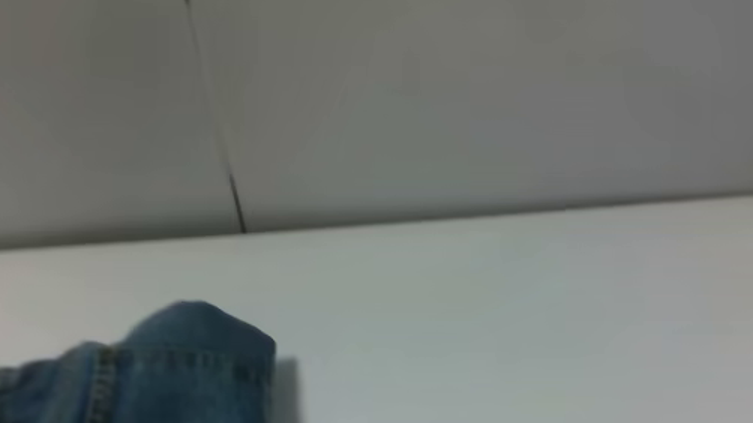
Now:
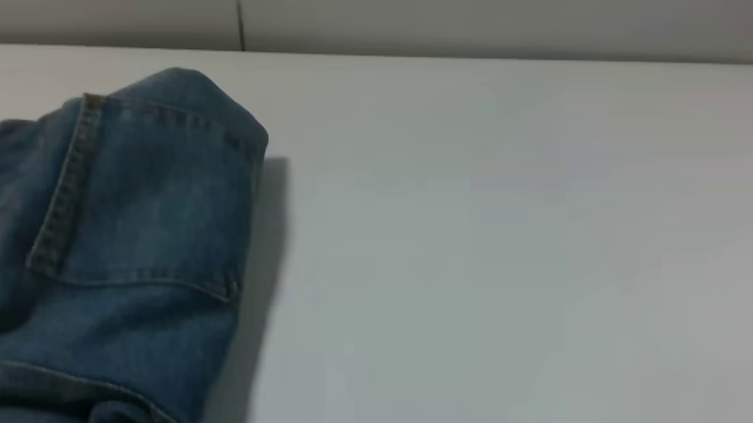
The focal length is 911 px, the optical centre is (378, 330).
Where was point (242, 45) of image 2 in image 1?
[241, 225]
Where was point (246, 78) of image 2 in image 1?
[248, 270]
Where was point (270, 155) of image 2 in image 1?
[279, 358]
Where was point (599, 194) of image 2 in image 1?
[604, 369]
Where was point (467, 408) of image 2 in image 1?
out of view
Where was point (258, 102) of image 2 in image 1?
[263, 294]
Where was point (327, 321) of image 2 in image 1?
out of view
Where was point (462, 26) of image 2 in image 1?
[454, 188]
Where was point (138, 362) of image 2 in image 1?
out of view
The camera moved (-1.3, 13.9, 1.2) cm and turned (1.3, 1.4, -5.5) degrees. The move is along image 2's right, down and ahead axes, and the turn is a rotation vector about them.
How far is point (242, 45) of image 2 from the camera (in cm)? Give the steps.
In image 1: (241, 225)
Lens distortion: small
Corrected for the turn = (241, 225) rotated by (-1.3, -1.4, 5.5) degrees = (228, 232)
Disparity in y = 232 - 45 = 187 px
Pixels from centre = 232 - 330 = -98 px
Depth = (focal length * move down - pixels from centre * move ahead) / disparity = (911 * 13.9 - (-98) * 1.2) / 187 = (12662.9 - (-117.6)) / 187 = 12780.5 / 187 = 68.3 cm
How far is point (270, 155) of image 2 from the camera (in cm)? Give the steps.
In image 1: (279, 358)
Lens distortion: small
Corrected for the turn = (279, 358) rotated by (-1.3, -1.4, 5.5) degrees = (253, 368)
Disparity in y = 368 - 155 = 213 px
Pixels from centre = 368 - 330 = 38 px
Depth = (focal length * move down - pixels from centre * move ahead) / disparity = (911 * 13.9 - 38 * 1.2) / 213 = (12662.9 - 45.6) / 213 = 12617.3 / 213 = 59.2 cm
